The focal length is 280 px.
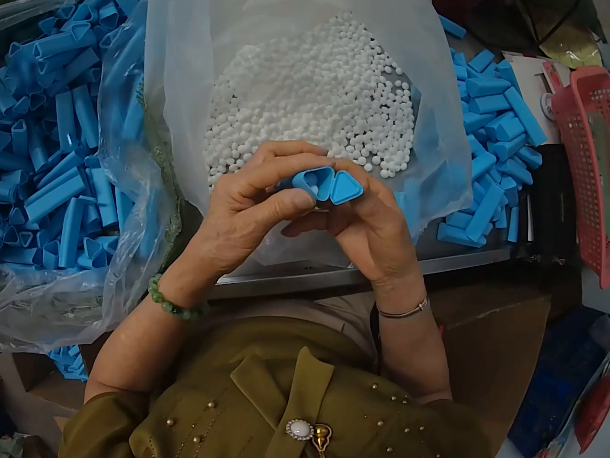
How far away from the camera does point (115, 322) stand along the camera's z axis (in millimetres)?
261

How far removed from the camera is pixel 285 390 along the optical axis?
0.20 meters

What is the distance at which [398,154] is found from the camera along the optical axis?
1.168 feet

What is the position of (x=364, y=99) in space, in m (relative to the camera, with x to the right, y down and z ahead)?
(0.083, -0.171, 0.342)

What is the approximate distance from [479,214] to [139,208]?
42.3cm

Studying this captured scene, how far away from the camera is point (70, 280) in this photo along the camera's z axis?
0.23m

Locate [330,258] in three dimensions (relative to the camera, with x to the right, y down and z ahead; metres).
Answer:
(0.033, 0.038, 0.364)

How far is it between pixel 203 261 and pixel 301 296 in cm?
21.8

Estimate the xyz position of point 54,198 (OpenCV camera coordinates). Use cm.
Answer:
(-30.9, -4.8, 25.0)

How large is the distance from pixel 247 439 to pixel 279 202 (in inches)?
6.94

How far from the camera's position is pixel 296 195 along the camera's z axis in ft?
0.70

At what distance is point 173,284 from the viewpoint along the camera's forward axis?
221mm

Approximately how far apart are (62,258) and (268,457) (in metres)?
0.31

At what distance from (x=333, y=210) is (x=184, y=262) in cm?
14.7

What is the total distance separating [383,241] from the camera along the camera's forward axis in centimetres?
22.3

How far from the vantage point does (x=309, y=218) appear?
0.27 meters

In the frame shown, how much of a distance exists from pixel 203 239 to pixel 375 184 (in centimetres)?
14.9

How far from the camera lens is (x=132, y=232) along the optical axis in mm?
231
